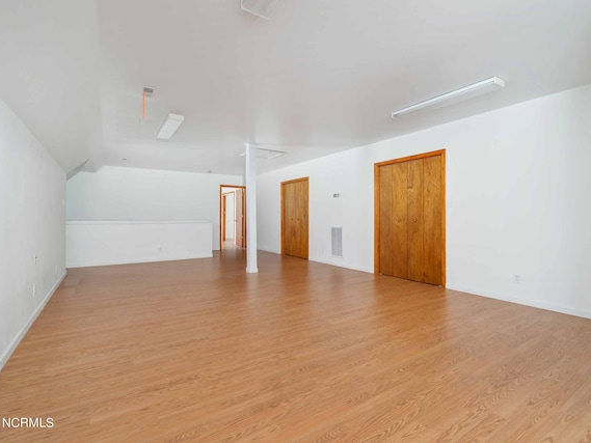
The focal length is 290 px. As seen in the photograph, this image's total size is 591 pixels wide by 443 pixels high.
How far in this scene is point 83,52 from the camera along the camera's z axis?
233cm

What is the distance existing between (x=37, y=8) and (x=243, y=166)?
697 cm

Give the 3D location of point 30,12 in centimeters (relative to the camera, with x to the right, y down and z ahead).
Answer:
(-146, -115, 158)

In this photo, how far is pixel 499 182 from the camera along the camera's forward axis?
4.03 m

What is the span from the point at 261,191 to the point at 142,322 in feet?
23.2

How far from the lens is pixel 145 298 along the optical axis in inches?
160

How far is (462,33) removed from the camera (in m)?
2.31

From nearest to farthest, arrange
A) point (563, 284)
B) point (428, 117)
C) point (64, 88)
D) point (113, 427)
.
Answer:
1. point (113, 427)
2. point (64, 88)
3. point (563, 284)
4. point (428, 117)

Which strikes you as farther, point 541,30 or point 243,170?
point 243,170

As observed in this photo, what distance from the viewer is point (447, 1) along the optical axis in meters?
1.96

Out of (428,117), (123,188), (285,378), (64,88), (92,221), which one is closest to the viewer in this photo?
(285,378)

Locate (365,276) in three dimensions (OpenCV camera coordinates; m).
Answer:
(1.32, 1.05, 5.52)

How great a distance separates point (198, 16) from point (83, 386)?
8.78 feet

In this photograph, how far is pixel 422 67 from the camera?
2.83 m

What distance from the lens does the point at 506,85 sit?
3248 millimetres

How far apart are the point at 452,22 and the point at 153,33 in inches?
89.7

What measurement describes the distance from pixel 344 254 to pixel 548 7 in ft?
16.7

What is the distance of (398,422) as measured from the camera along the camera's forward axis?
1.61 metres

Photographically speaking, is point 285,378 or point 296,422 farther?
point 285,378

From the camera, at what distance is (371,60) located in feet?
8.84

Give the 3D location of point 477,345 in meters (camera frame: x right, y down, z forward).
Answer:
(1.60, 1.10, 2.57)

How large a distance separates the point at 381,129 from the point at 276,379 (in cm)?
419

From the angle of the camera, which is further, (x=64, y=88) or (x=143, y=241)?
(x=143, y=241)
